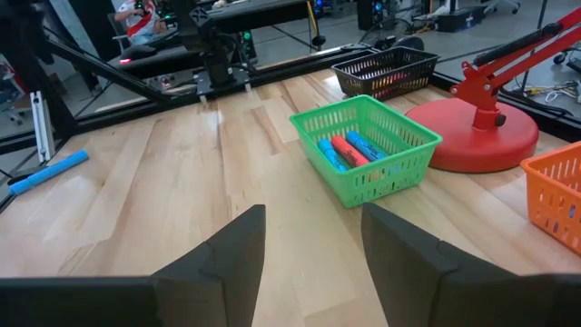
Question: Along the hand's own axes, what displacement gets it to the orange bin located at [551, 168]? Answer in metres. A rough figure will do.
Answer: 0.21 metres to the right, 0.03 metres down and 0.13 metres forward.

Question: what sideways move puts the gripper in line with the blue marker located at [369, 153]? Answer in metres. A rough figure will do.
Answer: 0.09 metres to the right.

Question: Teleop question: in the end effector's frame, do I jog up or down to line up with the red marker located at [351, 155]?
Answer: Down.

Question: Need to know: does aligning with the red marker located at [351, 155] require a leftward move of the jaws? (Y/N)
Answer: N.

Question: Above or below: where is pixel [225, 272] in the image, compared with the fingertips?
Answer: Below.

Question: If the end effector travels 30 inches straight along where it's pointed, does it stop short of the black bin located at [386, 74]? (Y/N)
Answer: N.

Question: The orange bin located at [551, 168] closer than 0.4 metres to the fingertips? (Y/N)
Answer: Y.

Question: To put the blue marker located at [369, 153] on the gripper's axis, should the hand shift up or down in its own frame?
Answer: Down.

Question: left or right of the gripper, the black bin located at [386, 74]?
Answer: Right.

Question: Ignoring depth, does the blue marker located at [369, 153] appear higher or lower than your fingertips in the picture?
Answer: Higher.

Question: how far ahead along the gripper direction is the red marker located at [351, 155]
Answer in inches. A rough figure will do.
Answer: 9 inches.

